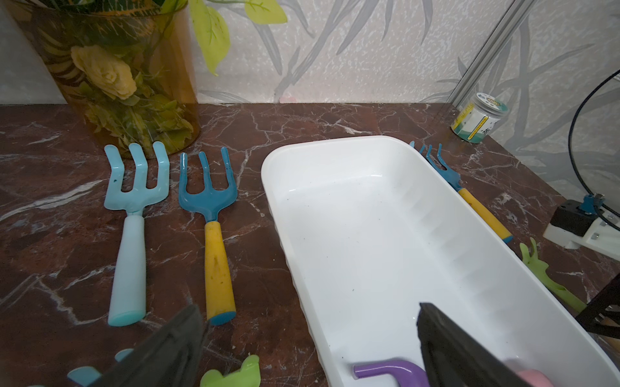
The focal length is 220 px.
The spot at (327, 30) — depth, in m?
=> around 0.448 m
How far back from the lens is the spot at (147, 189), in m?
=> around 0.273 m
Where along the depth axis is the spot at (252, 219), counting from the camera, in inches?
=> around 11.3 in
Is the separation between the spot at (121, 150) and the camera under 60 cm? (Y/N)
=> Y
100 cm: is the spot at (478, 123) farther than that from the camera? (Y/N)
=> N
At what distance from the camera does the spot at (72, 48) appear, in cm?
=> around 20.9 cm
